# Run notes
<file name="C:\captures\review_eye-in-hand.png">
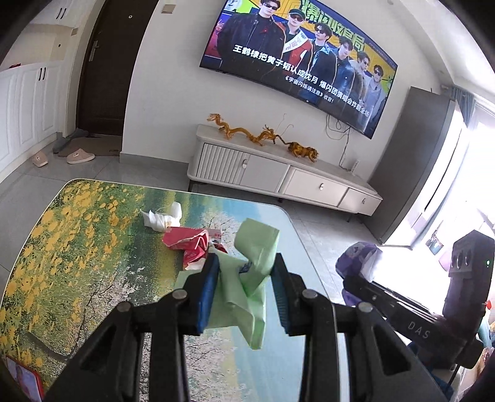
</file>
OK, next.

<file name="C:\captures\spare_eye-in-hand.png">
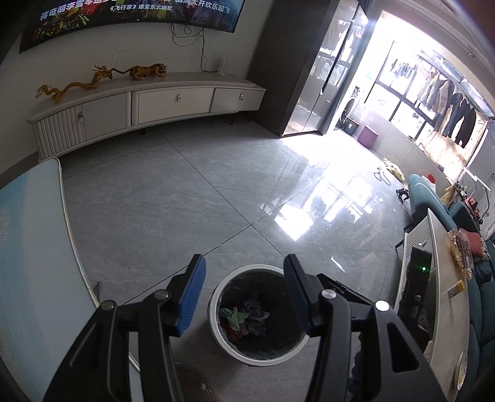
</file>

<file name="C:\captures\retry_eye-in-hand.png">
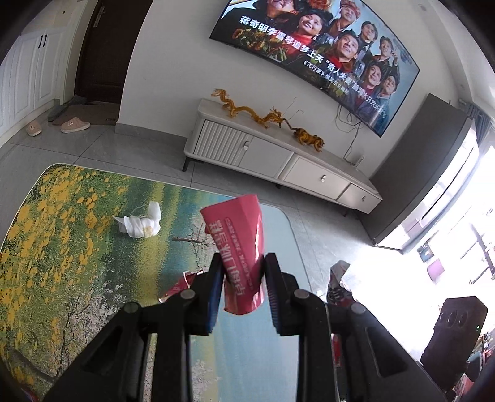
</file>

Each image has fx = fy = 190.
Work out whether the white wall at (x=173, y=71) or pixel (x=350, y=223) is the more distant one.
pixel (x=350, y=223)

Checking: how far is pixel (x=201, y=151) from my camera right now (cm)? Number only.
105.5

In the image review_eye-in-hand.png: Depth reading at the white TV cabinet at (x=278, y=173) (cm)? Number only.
124.9

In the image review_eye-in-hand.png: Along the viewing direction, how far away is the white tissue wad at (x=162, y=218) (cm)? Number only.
30.3

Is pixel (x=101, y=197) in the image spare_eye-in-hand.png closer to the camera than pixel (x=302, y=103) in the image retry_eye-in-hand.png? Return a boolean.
True

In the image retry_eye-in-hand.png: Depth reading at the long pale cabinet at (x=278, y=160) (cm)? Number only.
116.8

